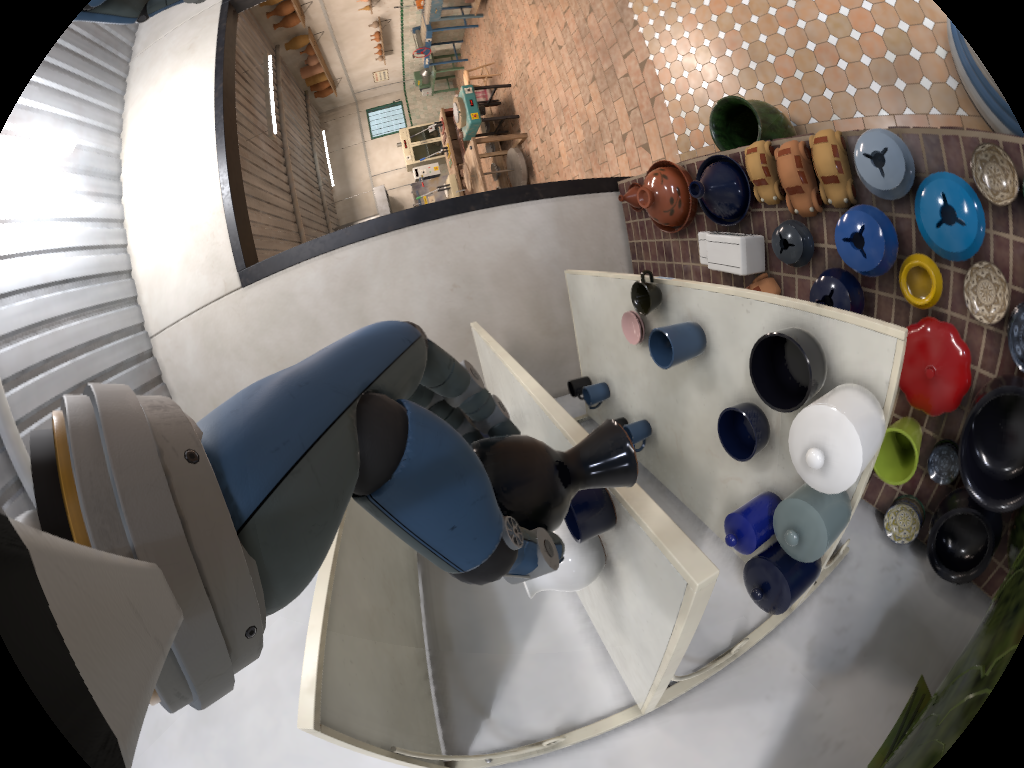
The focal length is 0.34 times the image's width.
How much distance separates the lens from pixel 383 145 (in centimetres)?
591.0

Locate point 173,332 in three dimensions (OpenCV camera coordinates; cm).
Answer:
(-169.9, -25.8, 111.2)

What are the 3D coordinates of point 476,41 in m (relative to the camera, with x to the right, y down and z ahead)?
(-0.574, -5.539, 3.560)

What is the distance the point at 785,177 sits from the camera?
57.5 cm

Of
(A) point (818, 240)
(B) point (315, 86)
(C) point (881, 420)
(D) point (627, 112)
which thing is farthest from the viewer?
(B) point (315, 86)

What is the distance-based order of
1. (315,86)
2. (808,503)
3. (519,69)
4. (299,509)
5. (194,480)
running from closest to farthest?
(194,480) < (299,509) < (808,503) < (519,69) < (315,86)

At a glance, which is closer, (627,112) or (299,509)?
(299,509)

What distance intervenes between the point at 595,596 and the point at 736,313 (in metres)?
0.58

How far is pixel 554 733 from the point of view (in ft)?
1.35

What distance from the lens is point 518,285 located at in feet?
5.00

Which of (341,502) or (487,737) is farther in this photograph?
(487,737)

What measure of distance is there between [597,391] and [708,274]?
2.085 ft

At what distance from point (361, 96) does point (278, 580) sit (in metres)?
8.80

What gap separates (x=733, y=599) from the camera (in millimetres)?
572

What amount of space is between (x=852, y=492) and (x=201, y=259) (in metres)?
2.26

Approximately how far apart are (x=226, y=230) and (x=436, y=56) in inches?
256.65

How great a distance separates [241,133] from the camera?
6.711ft

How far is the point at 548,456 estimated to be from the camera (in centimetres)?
23.9

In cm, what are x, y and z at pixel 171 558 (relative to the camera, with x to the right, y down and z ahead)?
(-6.0, 3.1, 3.3)

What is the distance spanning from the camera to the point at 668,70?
127.4cm

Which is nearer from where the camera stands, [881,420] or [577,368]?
[881,420]

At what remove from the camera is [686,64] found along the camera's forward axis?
113.7 cm

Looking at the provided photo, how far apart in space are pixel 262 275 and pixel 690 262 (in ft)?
5.99
